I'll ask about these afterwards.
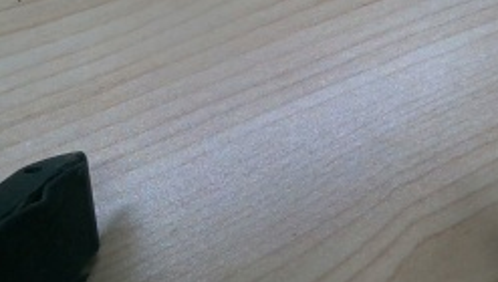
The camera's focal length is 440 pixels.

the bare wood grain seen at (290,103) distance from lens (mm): 113
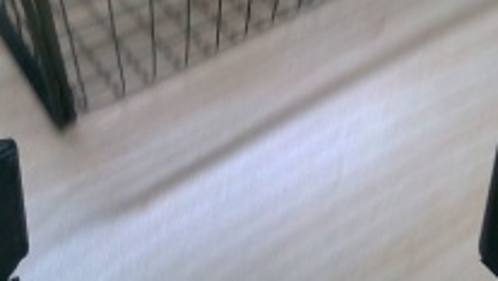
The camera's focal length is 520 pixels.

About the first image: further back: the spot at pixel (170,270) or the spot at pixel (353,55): spot at pixel (353,55)
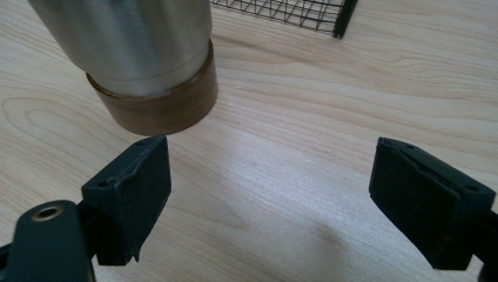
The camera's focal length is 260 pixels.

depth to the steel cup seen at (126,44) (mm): 97
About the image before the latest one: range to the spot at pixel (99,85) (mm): 183
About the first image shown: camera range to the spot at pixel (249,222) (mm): 100
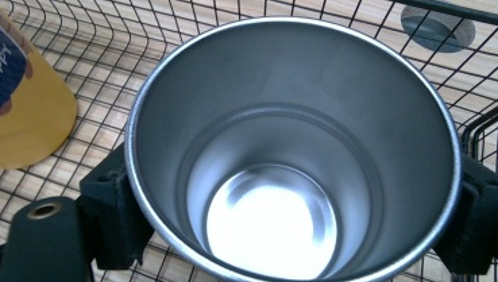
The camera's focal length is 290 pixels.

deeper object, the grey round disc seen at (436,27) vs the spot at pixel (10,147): grey round disc seen at (436,27)
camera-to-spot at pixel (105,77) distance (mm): 184
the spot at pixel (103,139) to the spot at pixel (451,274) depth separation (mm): 30
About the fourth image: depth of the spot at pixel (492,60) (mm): 184
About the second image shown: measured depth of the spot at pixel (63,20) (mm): 197
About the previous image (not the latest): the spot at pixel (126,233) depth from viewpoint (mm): 64
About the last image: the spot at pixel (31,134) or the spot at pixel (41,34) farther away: spot at pixel (41,34)
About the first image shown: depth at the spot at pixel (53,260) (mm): 74
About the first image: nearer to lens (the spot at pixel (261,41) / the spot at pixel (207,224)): spot at pixel (207,224)
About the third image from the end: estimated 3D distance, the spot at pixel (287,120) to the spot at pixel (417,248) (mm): 58
